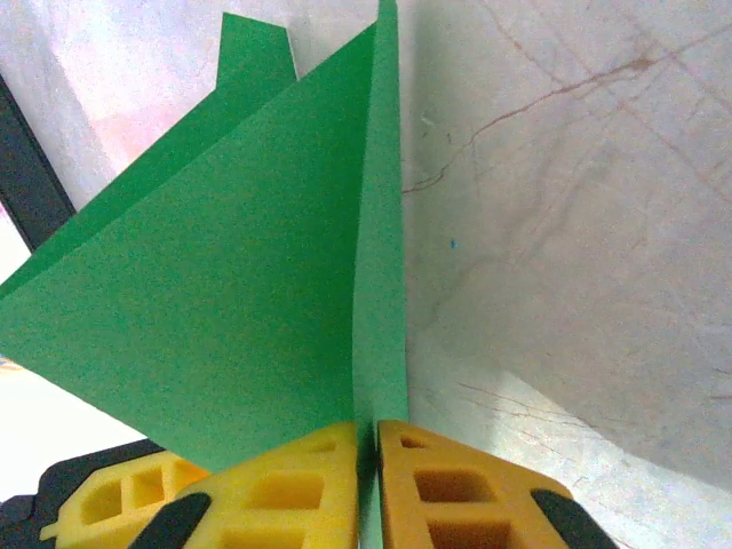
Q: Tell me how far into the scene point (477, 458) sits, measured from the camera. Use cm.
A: 7 cm
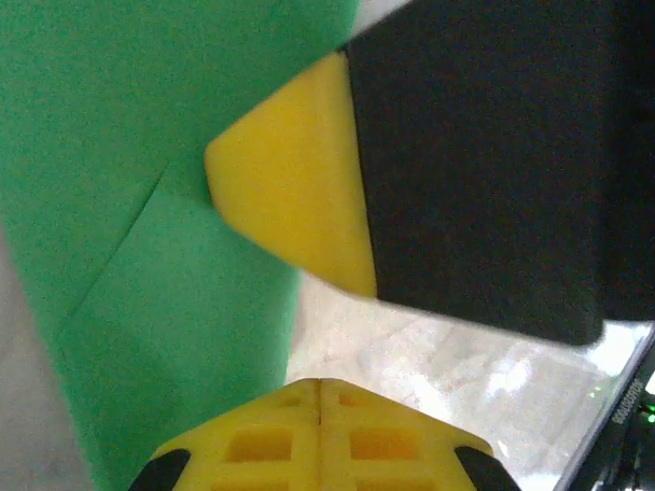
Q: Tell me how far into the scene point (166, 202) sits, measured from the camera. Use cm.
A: 8 cm
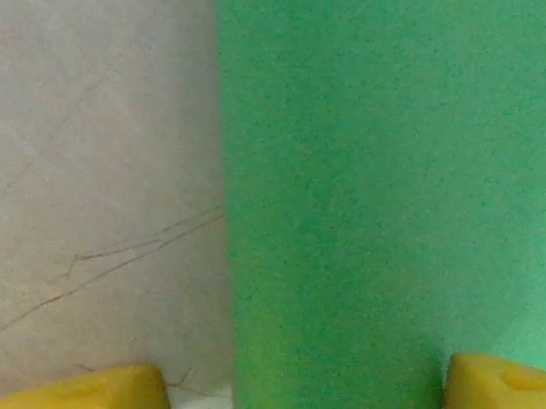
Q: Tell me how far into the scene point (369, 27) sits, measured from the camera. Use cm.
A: 8 cm
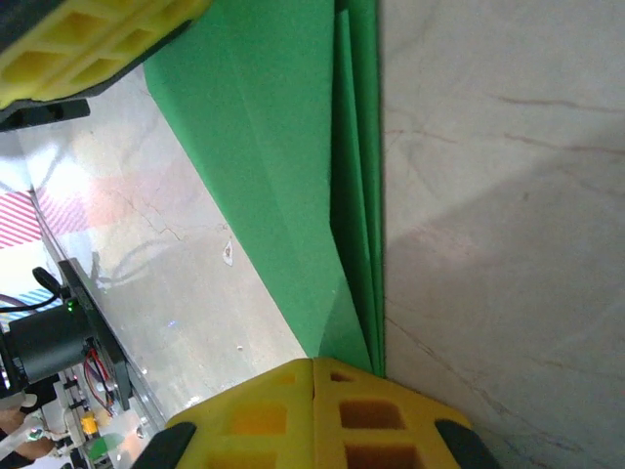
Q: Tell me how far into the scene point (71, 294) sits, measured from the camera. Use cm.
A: 41 cm
